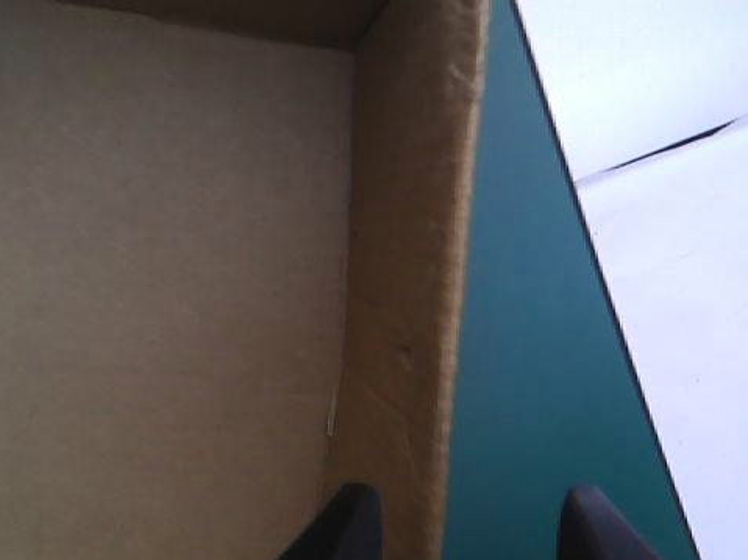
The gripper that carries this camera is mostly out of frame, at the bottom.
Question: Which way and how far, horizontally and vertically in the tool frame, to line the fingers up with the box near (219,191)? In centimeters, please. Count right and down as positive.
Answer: [-7.6, -3.1]

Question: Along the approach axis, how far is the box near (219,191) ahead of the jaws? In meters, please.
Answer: 0.135

